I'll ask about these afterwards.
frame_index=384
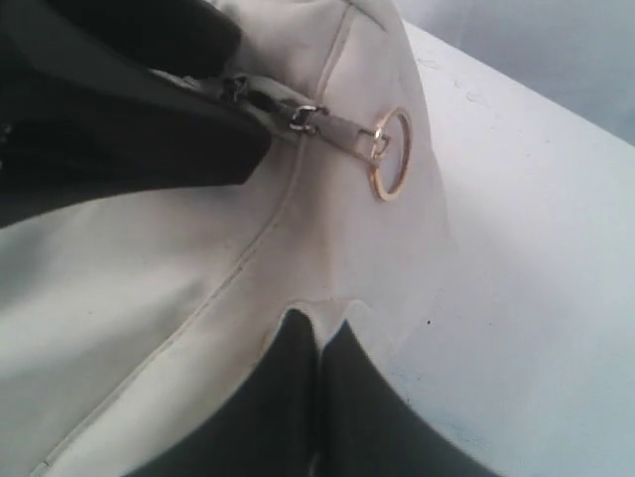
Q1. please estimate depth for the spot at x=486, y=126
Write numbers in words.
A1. Thirty-eight centimetres

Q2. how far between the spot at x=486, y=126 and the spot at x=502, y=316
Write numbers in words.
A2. Fifteen centimetres

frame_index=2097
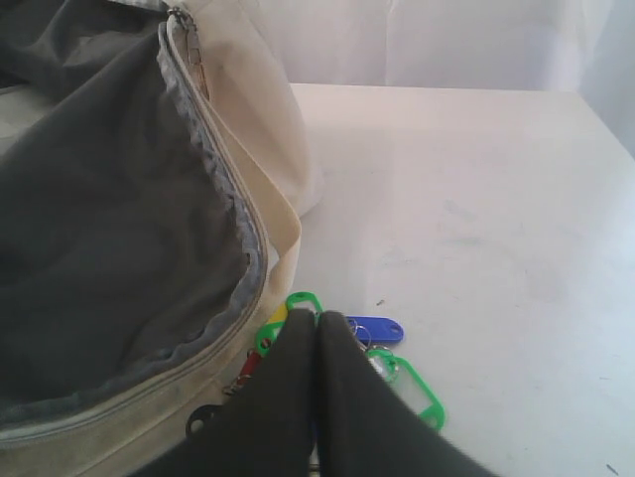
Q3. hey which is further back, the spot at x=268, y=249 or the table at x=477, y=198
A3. The table at x=477, y=198

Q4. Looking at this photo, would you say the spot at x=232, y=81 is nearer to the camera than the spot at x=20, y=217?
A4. No

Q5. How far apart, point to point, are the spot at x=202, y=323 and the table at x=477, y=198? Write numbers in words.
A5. Thirty centimetres

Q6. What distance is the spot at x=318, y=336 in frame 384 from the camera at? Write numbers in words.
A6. Ten centimetres

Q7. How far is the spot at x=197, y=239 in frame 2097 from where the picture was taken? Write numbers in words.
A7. Twenty-eight centimetres

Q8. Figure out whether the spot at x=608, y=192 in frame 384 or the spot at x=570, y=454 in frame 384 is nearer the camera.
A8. The spot at x=570, y=454 in frame 384

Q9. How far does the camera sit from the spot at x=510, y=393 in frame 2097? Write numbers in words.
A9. Twenty-nine centimetres

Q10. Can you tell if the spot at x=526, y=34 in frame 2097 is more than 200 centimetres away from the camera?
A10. No

